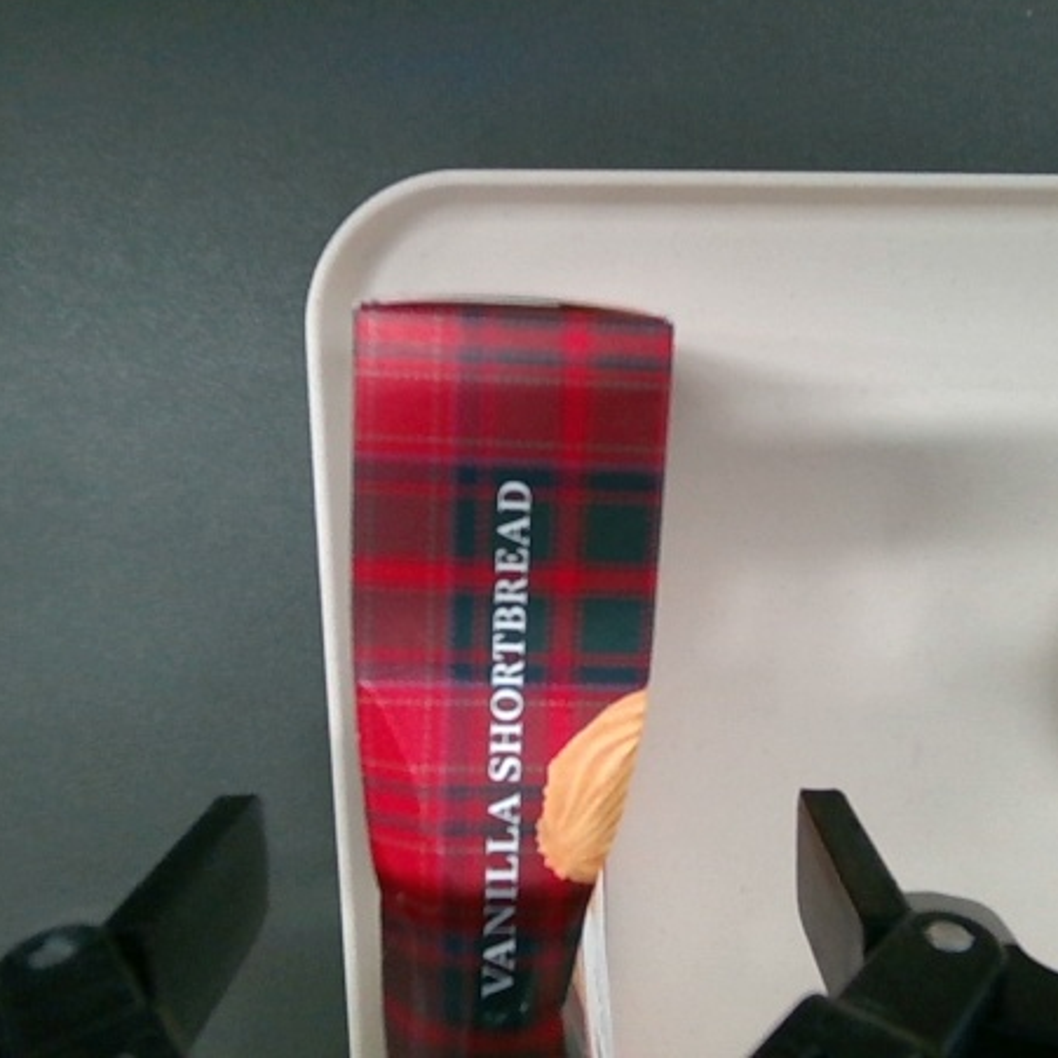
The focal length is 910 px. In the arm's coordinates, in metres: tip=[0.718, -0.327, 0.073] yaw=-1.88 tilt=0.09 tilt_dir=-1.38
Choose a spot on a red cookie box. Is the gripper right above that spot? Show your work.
Red cookie box: at (503, 707)
Spot straight below the gripper: (525, 798)
Offset right in the image ~ -0.002 m
Offset up in the image ~ 0.032 m
Image right, in the arm's axes = (cos(yaw), sin(yaw)) = (cos(-1.88), sin(-1.88)) = (-0.304, -0.953)
Image up, in the arm's axes = (-sin(yaw), cos(yaw)) = (0.953, -0.304)
Move = offset right * image right + offset up * image up = -0.002 * (-0.304, -0.953) + 0.032 * (0.953, -0.304) = (0.031, -0.008) m
New position = tip + move = (0.718, -0.327) + (0.031, -0.008) = (0.749, -0.335) m
Distance to move = sqrt(0.031**2 + (-0.008)**2) = 0.032 m
Lined up (within 0.02 m)? 0.032 >= 0.02, so no
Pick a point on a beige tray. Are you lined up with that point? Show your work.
Beige tray: at (892, 402)
Spot straight below the gripper: (525, 798)
Offset right in the image ~ 0.093 m
Offset up in the image ~ 0.070 m
Image right, in the arm's axes = (cos(yaw), sin(yaw)) = (cos(-1.88), sin(-1.88)) = (-0.304, -0.953)
Image up, in the arm's axes = (-sin(yaw), cos(yaw)) = (0.953, -0.304)
Move = offset right * image right + offset up * image up = 0.093 * (-0.304, -0.953) + 0.070 * (0.953, -0.304) = (0.038, -0.110) m
New position = tip + move = (0.718, -0.327) + (0.038, -0.110) = (0.756, -0.437) m
Distance to move = sqrt(0.038**2 + (-0.110)**2) = 0.116 m
Lined up (within 0.02 m)? 0.116 >= 0.02, so no
